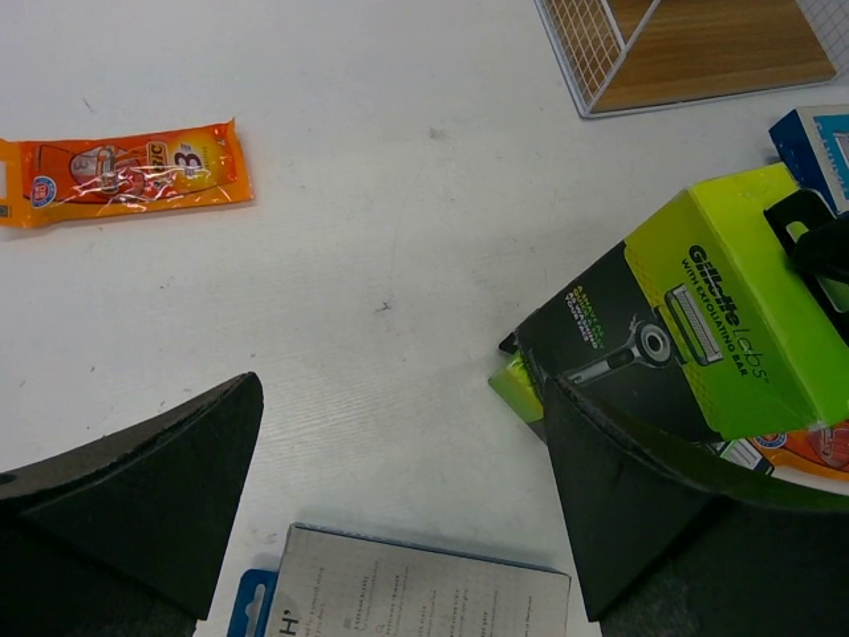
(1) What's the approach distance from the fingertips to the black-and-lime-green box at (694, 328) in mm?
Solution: 55 millimeters
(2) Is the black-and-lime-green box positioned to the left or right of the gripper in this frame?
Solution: Right
